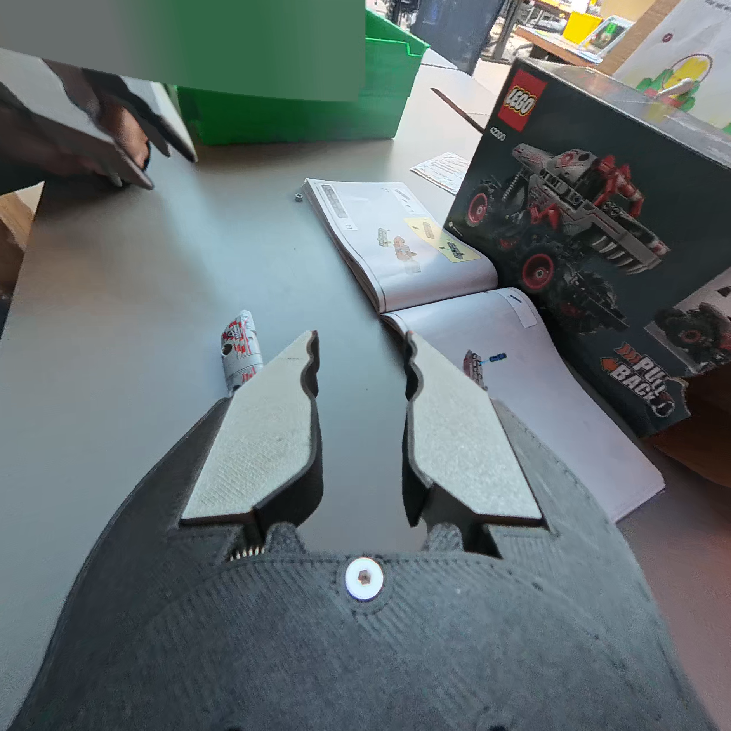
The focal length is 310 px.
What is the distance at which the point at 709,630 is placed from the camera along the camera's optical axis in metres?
0.167

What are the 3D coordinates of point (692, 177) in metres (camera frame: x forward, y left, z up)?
(0.170, -0.177, 0.102)

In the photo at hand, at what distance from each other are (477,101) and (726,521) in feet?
2.569

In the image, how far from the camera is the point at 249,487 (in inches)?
2.67

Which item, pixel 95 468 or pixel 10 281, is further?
pixel 10 281

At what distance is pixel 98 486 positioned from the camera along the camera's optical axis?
0.151m

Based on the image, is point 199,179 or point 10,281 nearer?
point 199,179

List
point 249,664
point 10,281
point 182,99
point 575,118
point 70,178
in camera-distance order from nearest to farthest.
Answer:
1. point 249,664
2. point 575,118
3. point 70,178
4. point 182,99
5. point 10,281

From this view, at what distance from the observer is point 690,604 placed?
17.3 centimetres

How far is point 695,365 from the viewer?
0.190 m

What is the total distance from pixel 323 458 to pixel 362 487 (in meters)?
0.027

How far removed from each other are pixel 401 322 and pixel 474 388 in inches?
5.40

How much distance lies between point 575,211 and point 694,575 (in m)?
0.238

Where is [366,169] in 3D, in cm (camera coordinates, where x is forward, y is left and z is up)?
(39.0, -0.1, 24.6)

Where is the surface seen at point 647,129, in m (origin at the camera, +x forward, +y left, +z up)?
(0.180, -0.162, 0.135)

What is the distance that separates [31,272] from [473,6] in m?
1.729

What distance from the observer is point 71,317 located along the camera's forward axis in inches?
7.86

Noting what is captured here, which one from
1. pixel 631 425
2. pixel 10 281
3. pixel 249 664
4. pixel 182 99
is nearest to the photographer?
pixel 249 664

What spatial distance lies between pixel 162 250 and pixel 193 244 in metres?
0.024

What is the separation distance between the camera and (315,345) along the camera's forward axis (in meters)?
0.127

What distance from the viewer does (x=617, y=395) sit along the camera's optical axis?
23.5cm

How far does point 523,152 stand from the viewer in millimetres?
242

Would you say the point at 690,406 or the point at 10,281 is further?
the point at 10,281
